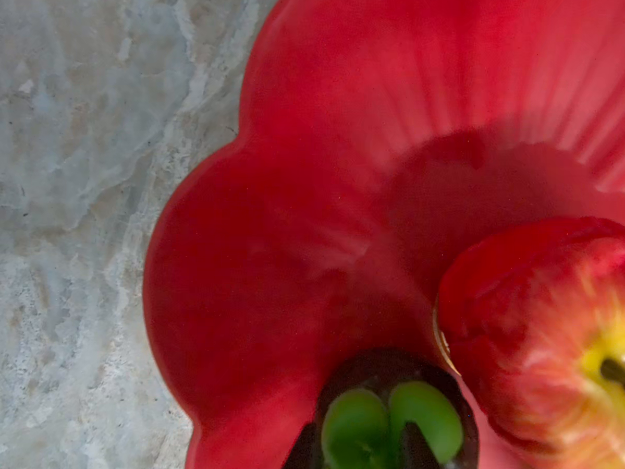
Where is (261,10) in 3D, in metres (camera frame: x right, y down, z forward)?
(-0.021, -0.092, 0.160)

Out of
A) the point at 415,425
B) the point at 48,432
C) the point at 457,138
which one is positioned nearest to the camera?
the point at 415,425

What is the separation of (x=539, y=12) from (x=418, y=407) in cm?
11.9

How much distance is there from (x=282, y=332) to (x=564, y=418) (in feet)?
0.32

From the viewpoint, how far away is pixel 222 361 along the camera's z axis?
0.13m

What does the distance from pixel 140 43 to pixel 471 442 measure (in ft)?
0.67

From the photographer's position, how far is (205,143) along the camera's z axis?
16.9cm

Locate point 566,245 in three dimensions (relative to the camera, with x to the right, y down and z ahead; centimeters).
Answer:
(6.4, 0.3, 8.1)

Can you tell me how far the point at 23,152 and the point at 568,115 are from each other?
0.811 ft

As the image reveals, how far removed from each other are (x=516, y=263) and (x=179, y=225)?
101 millimetres

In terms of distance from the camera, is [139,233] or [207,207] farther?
[139,233]

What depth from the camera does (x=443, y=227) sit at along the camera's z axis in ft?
0.47

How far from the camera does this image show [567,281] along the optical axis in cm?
7.6

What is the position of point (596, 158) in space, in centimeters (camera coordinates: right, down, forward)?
(11.2, -2.8, 12.5)

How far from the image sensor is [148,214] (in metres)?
0.18

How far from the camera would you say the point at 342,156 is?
0.13 metres

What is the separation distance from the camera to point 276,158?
0.399 feet

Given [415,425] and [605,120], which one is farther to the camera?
[605,120]

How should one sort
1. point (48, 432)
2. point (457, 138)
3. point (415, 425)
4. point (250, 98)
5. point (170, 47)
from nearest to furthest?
1. point (415, 425)
2. point (250, 98)
3. point (457, 138)
4. point (170, 47)
5. point (48, 432)

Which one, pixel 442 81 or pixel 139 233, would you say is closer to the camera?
pixel 442 81

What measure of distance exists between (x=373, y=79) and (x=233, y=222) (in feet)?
0.22

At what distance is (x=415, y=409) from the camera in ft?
0.31

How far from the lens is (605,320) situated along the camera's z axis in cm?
7.1
